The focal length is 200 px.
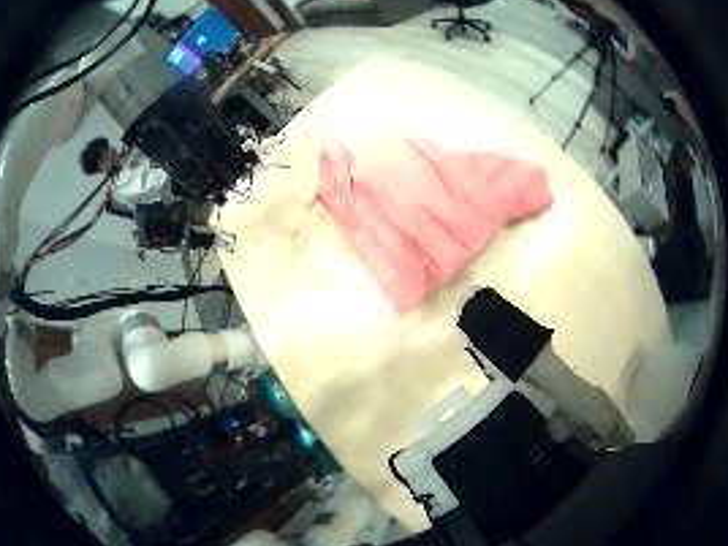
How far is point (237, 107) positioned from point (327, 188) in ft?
6.683

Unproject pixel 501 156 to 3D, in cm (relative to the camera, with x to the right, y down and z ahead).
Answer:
(25.7, -21.1, 30.2)

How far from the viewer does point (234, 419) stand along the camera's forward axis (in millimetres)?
543

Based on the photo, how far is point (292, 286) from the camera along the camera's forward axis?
0.416 m

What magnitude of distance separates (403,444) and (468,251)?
1.134ft

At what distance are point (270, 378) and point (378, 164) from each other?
0.547 metres

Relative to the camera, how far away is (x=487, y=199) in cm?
24.7

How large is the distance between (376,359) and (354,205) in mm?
268

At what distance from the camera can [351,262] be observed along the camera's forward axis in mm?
380

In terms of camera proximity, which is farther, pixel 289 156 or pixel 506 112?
pixel 289 156

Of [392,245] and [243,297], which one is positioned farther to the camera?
[243,297]

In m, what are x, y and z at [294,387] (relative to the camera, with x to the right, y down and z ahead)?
(-0.142, 0.242, 0.384)

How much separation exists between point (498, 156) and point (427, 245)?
0.768 ft

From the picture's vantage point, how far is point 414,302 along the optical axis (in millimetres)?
302

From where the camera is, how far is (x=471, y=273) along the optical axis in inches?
12.22

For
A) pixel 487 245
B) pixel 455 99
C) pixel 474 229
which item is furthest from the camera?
pixel 455 99

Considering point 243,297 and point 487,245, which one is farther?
point 243,297

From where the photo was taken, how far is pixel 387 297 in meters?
0.351

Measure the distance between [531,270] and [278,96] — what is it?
275.9cm

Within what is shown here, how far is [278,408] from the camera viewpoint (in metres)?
0.444

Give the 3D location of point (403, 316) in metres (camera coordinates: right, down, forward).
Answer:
(0.066, 0.072, 0.336)

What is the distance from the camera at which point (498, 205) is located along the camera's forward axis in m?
0.245

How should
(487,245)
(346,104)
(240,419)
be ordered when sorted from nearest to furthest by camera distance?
(487,245) → (346,104) → (240,419)
